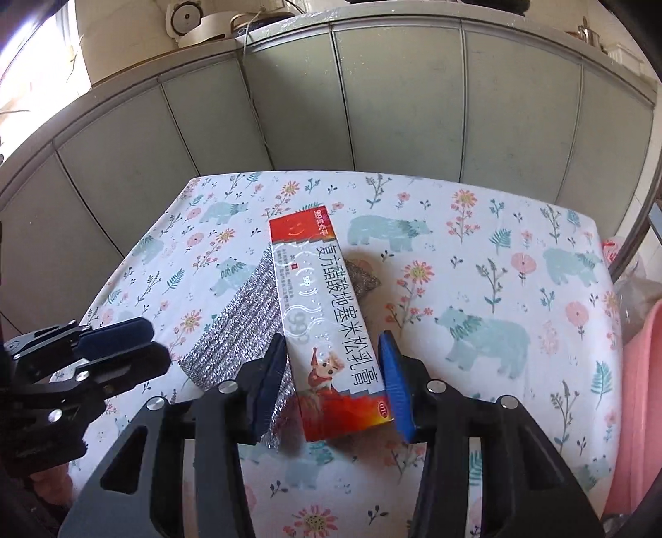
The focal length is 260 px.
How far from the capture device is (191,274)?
0.695 feet

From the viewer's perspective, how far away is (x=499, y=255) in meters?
0.165

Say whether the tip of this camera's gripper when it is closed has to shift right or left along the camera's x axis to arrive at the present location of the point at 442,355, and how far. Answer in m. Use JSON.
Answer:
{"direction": "right", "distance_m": 0.062}

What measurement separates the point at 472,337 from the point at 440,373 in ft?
0.101

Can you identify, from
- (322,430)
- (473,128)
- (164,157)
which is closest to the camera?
(322,430)

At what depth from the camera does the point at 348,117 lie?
76.5 cm

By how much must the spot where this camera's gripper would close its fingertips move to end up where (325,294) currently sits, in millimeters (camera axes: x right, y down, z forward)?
(-5, -26, 3)

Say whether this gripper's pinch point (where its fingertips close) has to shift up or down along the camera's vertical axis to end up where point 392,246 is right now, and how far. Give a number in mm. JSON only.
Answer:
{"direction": "up", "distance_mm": 57}

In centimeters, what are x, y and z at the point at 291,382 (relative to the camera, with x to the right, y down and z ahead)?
(-2.2, 5.8, 12.7)

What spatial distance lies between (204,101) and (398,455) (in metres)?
0.953

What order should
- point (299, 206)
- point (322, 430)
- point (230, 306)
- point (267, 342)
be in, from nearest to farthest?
point (322, 430)
point (267, 342)
point (230, 306)
point (299, 206)

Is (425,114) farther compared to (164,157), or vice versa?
(425,114)

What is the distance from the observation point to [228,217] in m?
0.259

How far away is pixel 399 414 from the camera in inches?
3.07

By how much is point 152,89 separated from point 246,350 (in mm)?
777

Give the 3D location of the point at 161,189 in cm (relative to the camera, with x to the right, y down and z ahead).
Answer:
(-49.5, -24.3, 59.3)

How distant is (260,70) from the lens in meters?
0.693

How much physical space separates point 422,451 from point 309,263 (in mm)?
120

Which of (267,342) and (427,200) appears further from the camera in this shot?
(427,200)

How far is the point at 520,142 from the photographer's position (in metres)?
0.566

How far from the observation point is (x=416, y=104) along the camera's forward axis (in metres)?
0.640

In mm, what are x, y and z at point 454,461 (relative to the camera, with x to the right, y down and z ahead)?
(31, 47, 46)

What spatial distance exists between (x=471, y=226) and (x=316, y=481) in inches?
8.20

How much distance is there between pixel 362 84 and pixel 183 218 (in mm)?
709

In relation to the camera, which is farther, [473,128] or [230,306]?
[473,128]

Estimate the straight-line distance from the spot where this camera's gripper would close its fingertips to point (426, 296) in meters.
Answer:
0.070

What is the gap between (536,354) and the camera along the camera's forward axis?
0.374 feet
